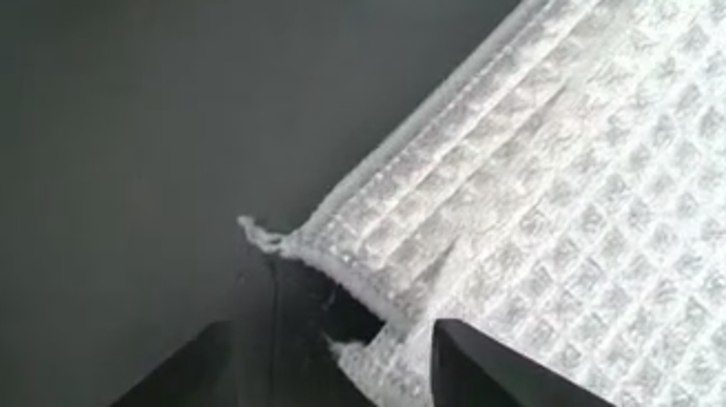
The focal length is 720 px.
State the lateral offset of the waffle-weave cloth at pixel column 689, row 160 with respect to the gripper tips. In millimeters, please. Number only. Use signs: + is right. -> 68
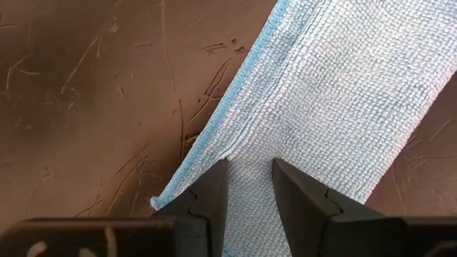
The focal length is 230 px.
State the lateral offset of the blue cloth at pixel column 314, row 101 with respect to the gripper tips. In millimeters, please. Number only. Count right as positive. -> 31
